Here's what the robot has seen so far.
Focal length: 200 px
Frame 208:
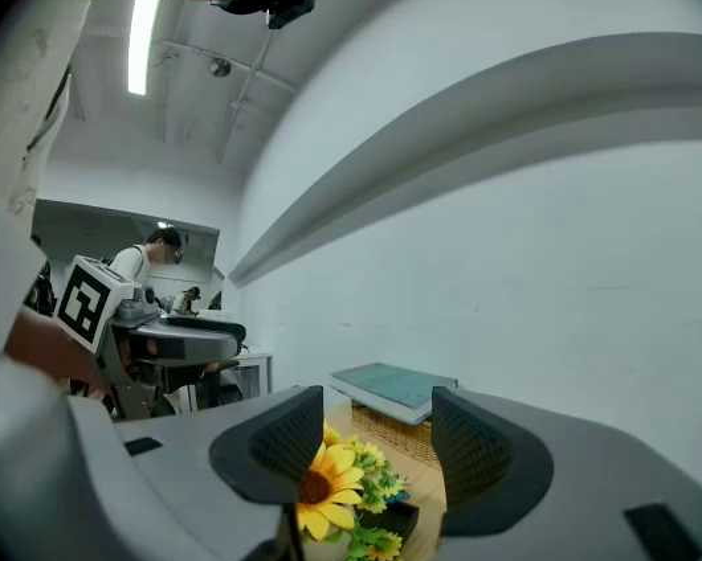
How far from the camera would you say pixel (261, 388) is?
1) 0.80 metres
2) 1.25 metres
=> 2) 1.25 metres
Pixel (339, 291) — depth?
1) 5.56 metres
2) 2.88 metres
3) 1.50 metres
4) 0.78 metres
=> 4) 0.78 metres
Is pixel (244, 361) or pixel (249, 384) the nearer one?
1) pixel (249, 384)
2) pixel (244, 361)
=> 2) pixel (244, 361)
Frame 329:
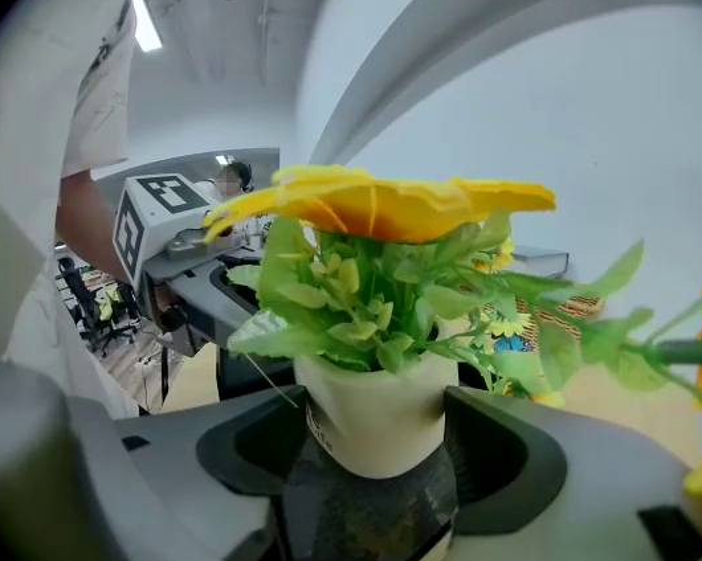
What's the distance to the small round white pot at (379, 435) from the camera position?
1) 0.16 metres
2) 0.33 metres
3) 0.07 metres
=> 3) 0.07 metres
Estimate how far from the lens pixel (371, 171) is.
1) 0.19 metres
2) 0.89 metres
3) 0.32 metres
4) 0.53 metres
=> 2) 0.89 metres
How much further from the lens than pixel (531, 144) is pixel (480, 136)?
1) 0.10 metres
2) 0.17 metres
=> 1) 0.10 metres
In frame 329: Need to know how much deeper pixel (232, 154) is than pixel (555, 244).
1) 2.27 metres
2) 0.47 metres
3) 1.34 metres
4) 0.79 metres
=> 1) 2.27 metres
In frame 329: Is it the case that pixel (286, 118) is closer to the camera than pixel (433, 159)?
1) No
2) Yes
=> 1) No
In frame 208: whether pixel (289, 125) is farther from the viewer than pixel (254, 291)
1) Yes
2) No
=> 2) No
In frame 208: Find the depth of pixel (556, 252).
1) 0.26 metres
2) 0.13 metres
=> 1) 0.26 metres
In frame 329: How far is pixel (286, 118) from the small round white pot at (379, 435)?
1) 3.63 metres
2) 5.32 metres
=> 1) 3.63 metres
